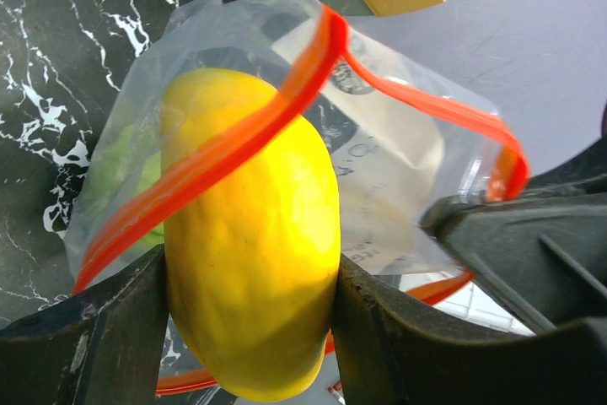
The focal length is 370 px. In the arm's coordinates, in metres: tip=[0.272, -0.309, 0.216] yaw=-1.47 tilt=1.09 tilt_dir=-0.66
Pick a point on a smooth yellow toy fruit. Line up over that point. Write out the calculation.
Smooth yellow toy fruit: at (251, 240)
Going straight down, the gripper lands at: (39, 201)
Error right in the image: about -0.033 m (as if seen from straight overhead; perspective puts the point's pixel right of the landing spot)
Error up in the image: about 0.017 m (as if seen from straight overhead; perspective puts the point's pixel below the landing spot)
Image right, in the arm's axes = (cos(yaw), sin(yaw)) = (cos(-1.47), sin(-1.47)) = (0.101, -0.995)
Image up, in the arm's axes = (-sin(yaw), cos(yaw)) = (0.995, 0.101)
Move = error right * image right + error up * image up = -0.033 * (0.101, -0.995) + 0.017 * (0.995, 0.101) = (0.014, 0.035) m
New position = tip + move = (0.272, -0.309) + (0.014, 0.035) = (0.286, -0.274) m
Length of the move = sqrt(0.014^2 + 0.035^2) = 0.038 m
Lined up before moving (within 0.02 m)? 0.038 >= 0.02, so no
